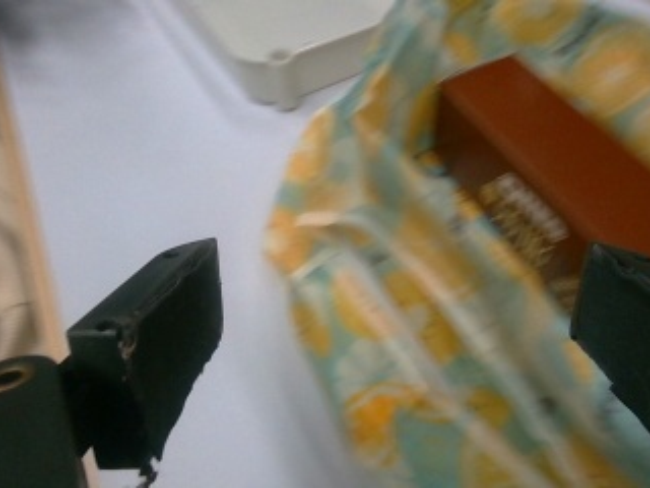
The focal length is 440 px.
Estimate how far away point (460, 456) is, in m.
0.164
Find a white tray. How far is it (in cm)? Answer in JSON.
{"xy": [295, 35], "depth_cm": 34.9}
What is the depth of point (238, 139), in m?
0.283
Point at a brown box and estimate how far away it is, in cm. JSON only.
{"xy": [567, 194], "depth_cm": 18.1}
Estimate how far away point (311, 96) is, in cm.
30.4
